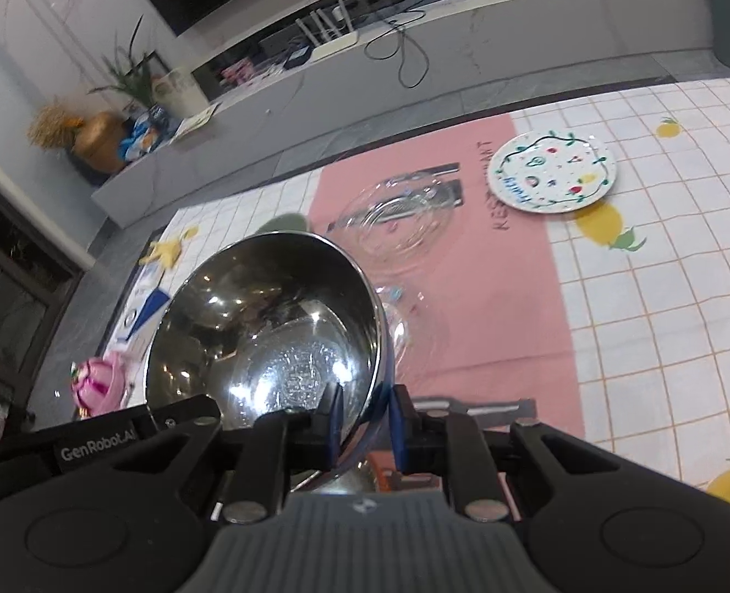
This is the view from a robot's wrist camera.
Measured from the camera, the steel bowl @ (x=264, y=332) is 7.8 inches away.
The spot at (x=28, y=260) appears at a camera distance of 78.7 inches.
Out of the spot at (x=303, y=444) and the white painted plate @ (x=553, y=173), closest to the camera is the spot at (x=303, y=444).
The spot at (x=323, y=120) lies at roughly 59.7 inches from the camera.
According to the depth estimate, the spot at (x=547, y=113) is 18.4 inches from the camera.
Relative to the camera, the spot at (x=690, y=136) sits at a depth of 13.5 inches.
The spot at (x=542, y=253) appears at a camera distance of 14.1 inches.
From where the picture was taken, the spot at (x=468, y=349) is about 13.3 inches away.
